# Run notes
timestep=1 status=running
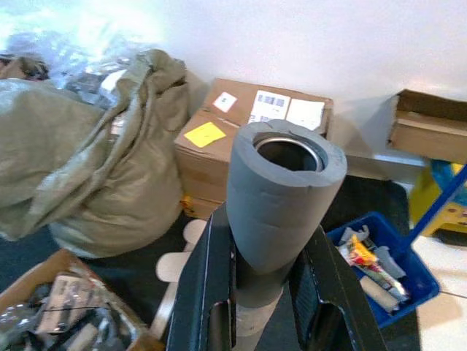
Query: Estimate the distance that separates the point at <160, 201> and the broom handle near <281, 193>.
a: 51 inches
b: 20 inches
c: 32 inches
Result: c
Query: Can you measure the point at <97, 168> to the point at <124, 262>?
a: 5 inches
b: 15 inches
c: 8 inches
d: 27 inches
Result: b
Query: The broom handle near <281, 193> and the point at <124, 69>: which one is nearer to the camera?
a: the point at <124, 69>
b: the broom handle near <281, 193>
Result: b
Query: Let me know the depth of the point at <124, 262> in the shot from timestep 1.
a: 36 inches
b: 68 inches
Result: a
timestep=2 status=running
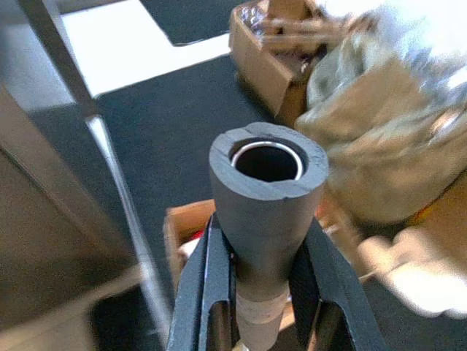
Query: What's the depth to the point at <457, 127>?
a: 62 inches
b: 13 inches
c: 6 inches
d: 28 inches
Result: d
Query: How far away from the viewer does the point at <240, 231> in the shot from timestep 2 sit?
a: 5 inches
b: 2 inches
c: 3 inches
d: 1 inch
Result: c
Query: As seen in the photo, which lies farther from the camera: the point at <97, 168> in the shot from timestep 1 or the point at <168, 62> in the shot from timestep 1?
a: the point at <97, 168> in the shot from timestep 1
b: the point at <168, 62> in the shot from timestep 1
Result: b
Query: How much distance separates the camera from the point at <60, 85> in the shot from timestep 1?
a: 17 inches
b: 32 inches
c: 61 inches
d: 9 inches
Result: b
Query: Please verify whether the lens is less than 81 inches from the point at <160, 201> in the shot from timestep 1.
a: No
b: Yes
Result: b
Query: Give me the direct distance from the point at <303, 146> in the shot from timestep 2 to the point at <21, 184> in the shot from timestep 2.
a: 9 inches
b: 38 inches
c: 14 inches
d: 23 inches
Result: d
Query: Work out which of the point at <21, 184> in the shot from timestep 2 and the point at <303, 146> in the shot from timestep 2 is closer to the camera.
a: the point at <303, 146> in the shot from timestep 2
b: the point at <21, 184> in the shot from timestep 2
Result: a
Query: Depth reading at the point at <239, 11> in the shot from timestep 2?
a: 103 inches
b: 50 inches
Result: b
